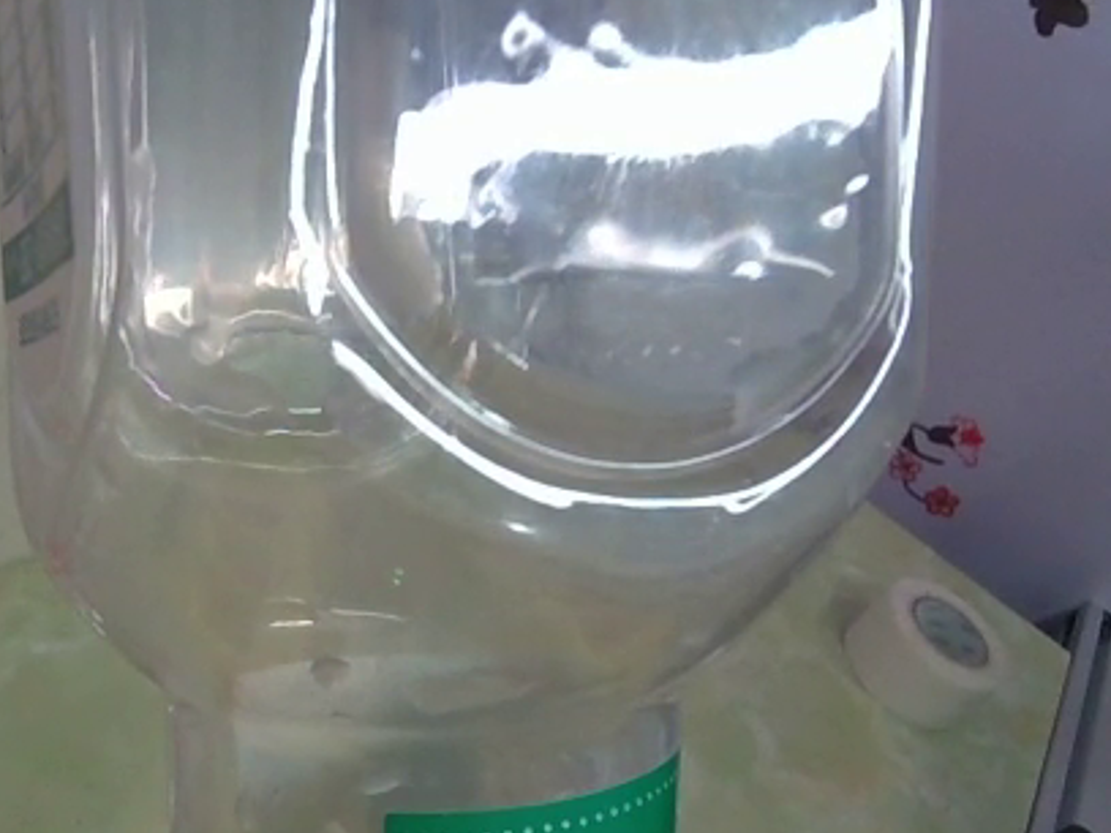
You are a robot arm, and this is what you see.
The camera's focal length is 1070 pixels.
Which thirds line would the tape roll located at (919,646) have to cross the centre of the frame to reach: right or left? Left.
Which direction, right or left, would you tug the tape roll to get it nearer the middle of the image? Left.
